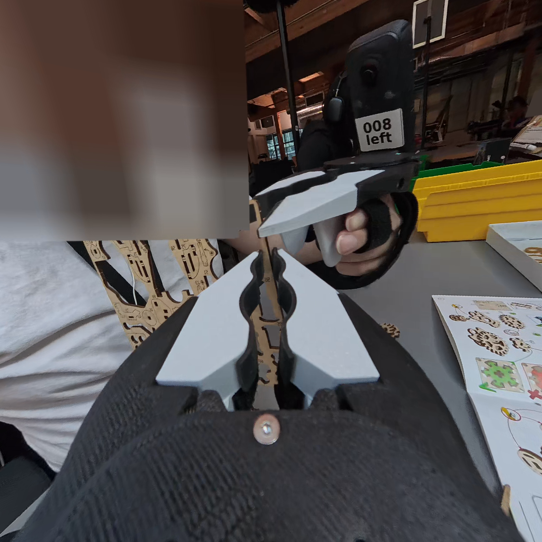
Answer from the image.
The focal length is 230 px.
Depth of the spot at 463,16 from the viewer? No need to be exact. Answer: 3.9 meters
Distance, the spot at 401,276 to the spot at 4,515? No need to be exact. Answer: 0.6 meters
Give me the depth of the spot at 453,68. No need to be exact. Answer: 4.5 meters
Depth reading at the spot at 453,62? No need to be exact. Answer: 4.4 meters
